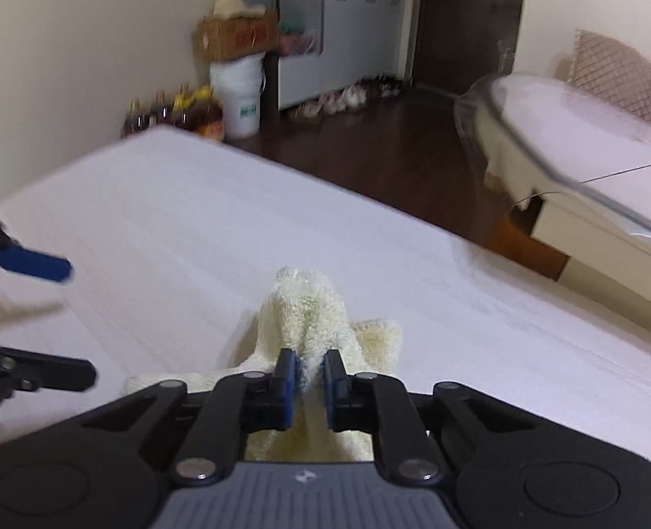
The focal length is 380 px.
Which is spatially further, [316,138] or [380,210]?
[316,138]

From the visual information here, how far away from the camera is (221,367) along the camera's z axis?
0.230m

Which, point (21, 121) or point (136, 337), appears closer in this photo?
point (136, 337)

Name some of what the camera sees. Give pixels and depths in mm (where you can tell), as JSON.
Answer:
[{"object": "bucket", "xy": [236, 99], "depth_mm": 1927}, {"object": "towel", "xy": [316, 312]}]

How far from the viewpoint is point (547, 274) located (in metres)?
0.337

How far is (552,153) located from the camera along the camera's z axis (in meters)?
0.318

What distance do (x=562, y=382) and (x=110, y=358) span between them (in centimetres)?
32.5

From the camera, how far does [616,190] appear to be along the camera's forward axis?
28.4 cm

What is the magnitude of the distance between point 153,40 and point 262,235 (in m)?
1.895

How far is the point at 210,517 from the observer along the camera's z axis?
4.5 centimetres

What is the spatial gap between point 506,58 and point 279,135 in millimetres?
1829

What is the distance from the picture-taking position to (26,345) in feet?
0.720

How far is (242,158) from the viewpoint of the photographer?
0.459 meters

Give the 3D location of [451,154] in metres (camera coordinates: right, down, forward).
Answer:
(0.756, -0.657, 2.117)

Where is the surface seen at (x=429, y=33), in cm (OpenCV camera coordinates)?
(96.3, -209.3, 288.5)

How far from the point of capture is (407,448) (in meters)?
0.061

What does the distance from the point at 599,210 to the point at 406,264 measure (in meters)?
0.183

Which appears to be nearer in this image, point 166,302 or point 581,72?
point 166,302
